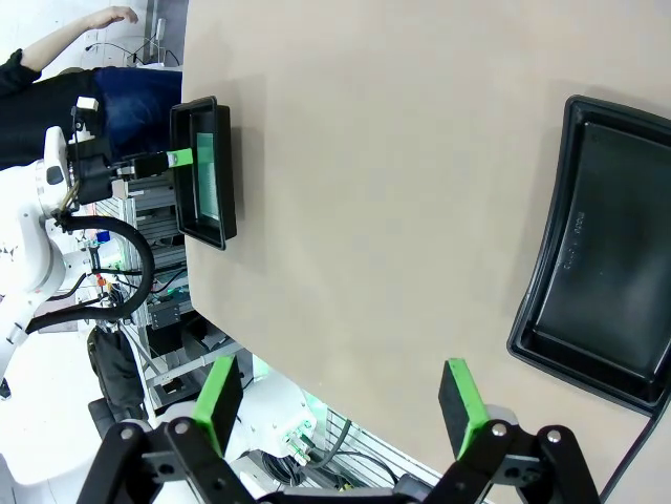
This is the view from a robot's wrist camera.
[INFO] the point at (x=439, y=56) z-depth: 269 millimetres
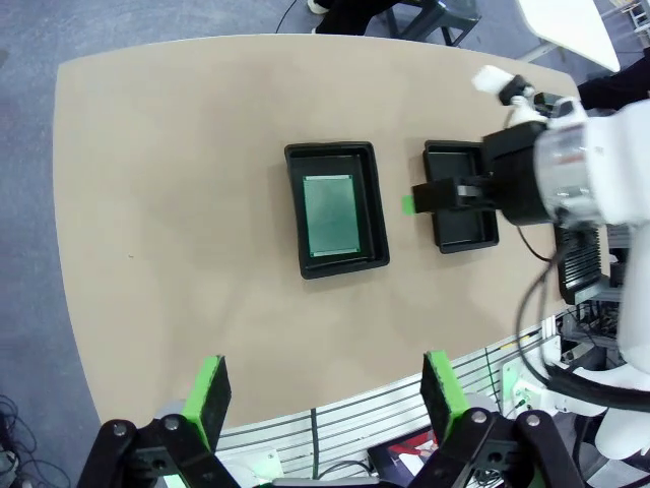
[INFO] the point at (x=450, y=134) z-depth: 621 millimetres
